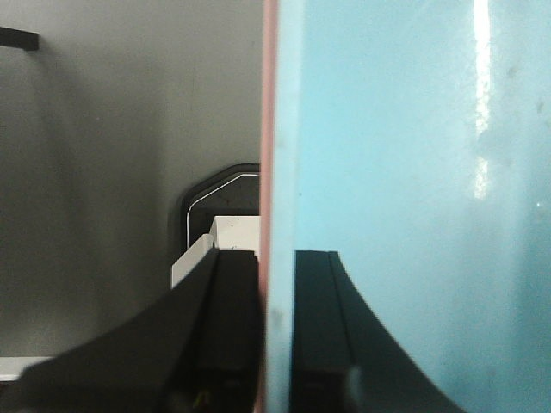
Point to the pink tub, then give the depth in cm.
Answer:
(268,128), 9.7 cm

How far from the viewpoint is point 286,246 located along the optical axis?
92 mm

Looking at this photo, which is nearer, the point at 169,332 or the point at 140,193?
the point at 169,332

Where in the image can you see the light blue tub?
(413,172)

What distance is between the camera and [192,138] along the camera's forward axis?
1.00 meters

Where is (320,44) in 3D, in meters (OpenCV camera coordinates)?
(0.023, -0.059, 0.177)

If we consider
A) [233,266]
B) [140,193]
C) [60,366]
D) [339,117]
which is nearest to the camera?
[60,366]

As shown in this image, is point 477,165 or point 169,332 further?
point 477,165

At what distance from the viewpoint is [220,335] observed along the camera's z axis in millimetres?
84

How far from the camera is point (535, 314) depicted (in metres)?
0.21

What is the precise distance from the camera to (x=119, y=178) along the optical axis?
897mm

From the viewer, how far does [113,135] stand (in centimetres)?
87.2

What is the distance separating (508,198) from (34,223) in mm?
1047

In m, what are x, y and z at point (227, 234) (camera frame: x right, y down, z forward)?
(-0.097, 0.123, 1.086)

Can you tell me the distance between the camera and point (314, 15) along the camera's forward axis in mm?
177

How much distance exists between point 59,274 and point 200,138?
1.540ft

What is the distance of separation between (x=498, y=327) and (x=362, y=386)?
17.5 centimetres

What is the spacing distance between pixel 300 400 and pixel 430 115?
0.434ft

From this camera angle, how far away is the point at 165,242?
1.18m
